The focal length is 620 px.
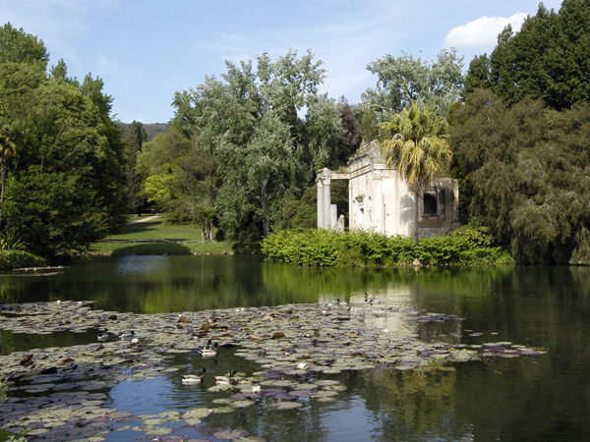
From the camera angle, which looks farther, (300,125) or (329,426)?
(300,125)

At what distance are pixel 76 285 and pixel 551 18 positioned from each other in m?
36.3

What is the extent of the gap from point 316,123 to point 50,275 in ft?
85.4

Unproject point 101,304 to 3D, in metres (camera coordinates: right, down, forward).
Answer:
(-5.95, 2.59, 19.22)

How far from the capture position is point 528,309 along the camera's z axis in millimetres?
17047

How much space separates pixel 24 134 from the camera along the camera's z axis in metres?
41.0

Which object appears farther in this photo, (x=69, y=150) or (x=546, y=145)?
(x=69, y=150)

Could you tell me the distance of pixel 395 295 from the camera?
2042 centimetres

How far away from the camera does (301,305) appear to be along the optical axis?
1770cm

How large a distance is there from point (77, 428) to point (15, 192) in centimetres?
3455

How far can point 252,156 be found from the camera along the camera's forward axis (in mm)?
47625

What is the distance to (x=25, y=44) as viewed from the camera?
5341cm

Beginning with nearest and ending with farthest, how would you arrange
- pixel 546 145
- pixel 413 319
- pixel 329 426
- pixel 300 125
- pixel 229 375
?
pixel 329 426 → pixel 229 375 → pixel 413 319 → pixel 546 145 → pixel 300 125

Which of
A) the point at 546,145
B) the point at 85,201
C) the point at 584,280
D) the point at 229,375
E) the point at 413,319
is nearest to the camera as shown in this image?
the point at 229,375

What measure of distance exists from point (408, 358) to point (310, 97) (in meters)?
42.1

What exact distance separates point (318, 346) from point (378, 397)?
308 centimetres

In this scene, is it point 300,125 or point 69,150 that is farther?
point 300,125

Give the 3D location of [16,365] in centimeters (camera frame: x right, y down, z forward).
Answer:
(-465, 242, 1041)

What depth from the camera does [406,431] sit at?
7535mm

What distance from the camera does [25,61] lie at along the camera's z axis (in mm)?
52031

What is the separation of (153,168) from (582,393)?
73.6 meters

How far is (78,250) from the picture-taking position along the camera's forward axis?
42188 mm

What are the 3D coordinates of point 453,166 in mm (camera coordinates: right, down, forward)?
(10606, -3645, 41688)
